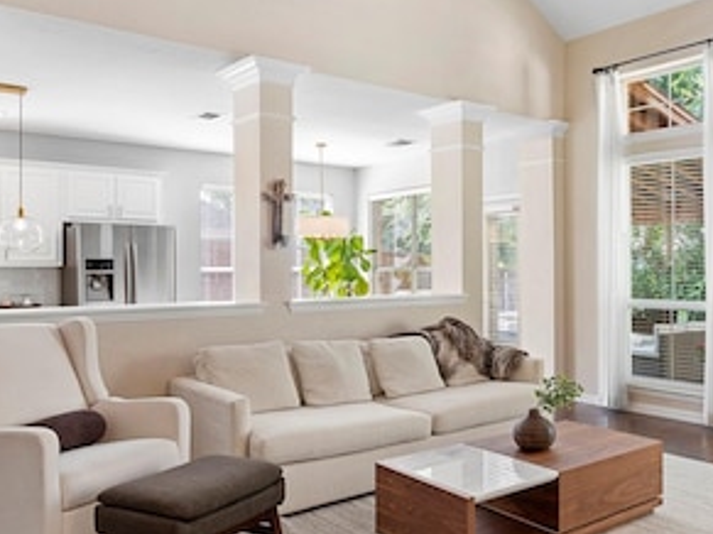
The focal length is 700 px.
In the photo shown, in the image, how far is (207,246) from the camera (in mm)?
8758

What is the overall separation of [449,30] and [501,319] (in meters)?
3.58

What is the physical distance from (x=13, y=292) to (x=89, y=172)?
139 centimetres

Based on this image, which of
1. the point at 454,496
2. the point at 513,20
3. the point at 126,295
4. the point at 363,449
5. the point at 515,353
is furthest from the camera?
the point at 126,295

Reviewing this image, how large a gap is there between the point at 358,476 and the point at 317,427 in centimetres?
39

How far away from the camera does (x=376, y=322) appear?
210 inches

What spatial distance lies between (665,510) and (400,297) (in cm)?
267

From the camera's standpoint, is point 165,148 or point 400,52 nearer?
point 400,52

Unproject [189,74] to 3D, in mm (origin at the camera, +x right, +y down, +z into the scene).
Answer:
(-1109, -1345, 5267)

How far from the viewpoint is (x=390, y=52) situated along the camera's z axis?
544 cm

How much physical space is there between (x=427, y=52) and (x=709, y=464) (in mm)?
3736

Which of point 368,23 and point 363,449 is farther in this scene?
point 368,23

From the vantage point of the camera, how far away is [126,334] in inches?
175

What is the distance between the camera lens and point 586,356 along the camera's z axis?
632 centimetres

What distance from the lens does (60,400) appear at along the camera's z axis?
3688mm

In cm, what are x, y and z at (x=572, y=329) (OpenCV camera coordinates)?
(211, 61, 651)

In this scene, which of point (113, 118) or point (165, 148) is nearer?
point (113, 118)

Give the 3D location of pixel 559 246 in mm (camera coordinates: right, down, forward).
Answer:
(1986, -201, 6530)

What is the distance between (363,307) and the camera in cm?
528

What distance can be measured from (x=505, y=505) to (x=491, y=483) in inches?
21.7

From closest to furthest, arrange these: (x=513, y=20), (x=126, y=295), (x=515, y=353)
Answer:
(x=515, y=353)
(x=513, y=20)
(x=126, y=295)

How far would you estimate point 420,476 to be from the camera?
3027 millimetres

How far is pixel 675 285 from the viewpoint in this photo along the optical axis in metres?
5.56
